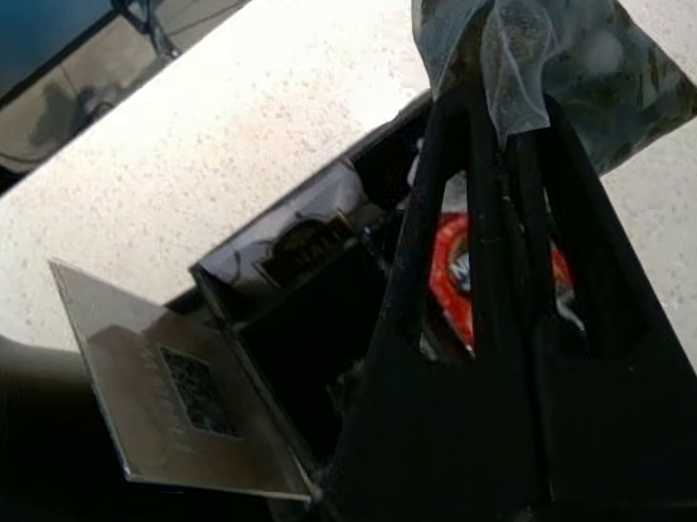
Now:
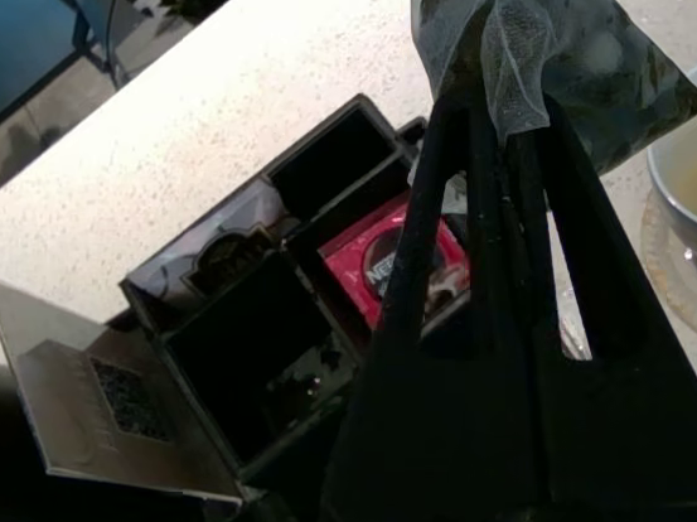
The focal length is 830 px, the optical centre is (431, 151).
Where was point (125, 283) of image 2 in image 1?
[195, 267]
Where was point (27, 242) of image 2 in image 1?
[81, 214]
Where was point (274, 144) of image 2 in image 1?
[343, 121]
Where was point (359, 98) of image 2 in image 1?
hidden
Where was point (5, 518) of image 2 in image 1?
[76, 520]
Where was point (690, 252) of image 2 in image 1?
out of view
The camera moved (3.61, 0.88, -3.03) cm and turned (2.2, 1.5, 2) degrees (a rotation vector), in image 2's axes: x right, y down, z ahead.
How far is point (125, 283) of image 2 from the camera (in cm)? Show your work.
Match in image 1: (195, 267)
Lens distortion: small
Corrected for the turn = (195, 267) rotated by (-2.2, -1.5, -2) degrees = (175, 309)
Parallax in x = 175 − 125 = 50 px
Pixels from centre = 175 − 431 = -256 px
Depth = (focal length × move right − pixels from centre × move ahead) / parallax = (830 × 3.61 − (-256) × (-3.03)) / 50 = (2996.3 − 775.68) / 50 = 2220.62 / 50 = 44.4 cm
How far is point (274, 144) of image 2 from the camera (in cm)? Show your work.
Match in image 1: (343, 121)
Lens distortion: small
Corrected for the turn = (343, 121) rotated by (-2.2, -1.5, -2) degrees = (321, 156)
Parallax in x = 321 − 274 = 47 px
Pixels from centre = 321 − 431 = -110 px
Depth = (focal length × move right − pixels from centre × move ahead) / parallax = (830 × 3.61 − (-110) × (-3.03)) / 47 = (2996.3 − 333.3) / 47 = 2663 / 47 = 56.7 cm
